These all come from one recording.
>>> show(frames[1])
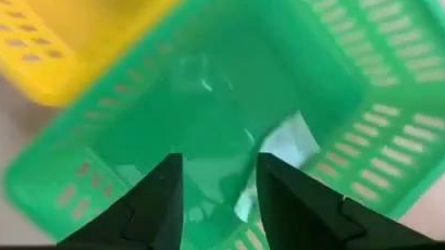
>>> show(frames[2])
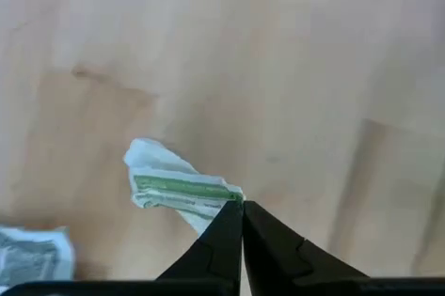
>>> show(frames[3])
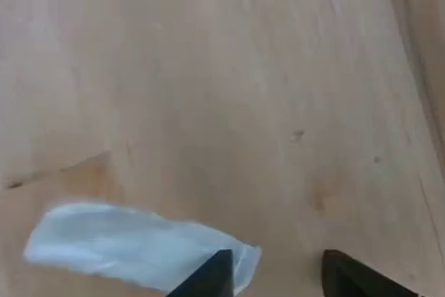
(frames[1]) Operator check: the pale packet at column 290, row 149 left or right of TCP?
Right.

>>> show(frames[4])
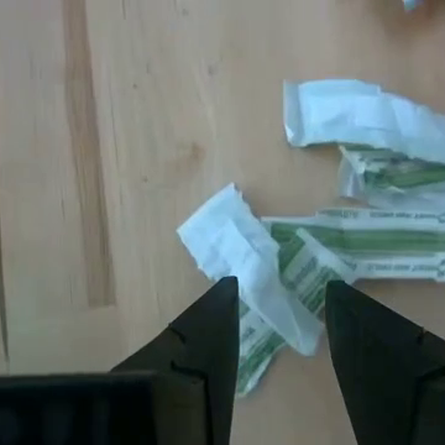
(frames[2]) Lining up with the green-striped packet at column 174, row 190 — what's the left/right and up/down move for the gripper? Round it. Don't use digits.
Three centimetres to the left, then zero centimetres up.

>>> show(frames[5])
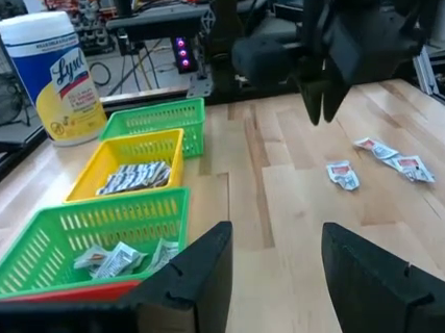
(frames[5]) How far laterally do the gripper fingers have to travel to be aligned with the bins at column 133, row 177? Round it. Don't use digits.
Fifteen centimetres to the left.

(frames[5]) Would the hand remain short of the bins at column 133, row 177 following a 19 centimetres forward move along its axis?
Yep.

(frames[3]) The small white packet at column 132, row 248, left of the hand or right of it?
Left.

